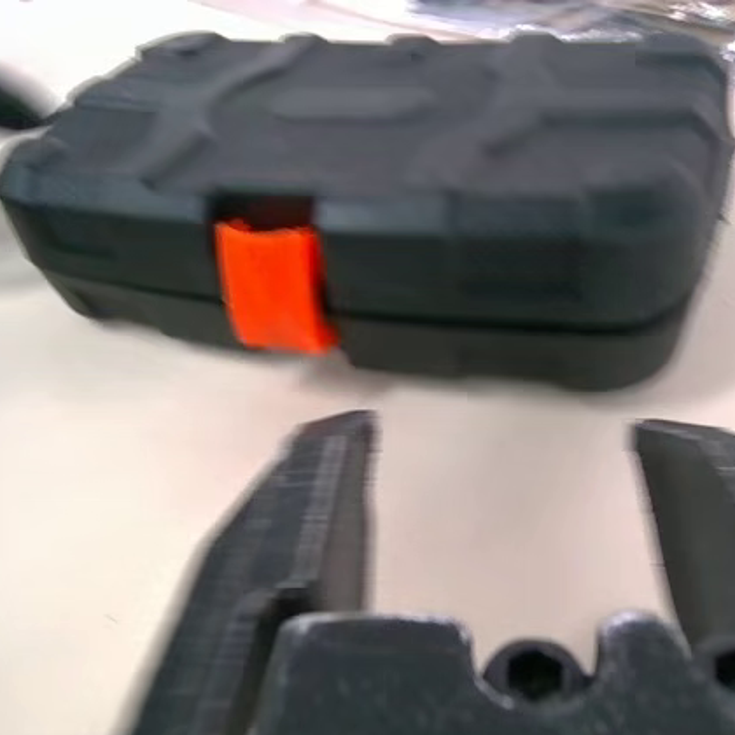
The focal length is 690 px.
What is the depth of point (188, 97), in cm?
23.6
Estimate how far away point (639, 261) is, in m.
0.17
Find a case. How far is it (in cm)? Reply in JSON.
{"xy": [380, 193], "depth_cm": 17.6}
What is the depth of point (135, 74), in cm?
25.7
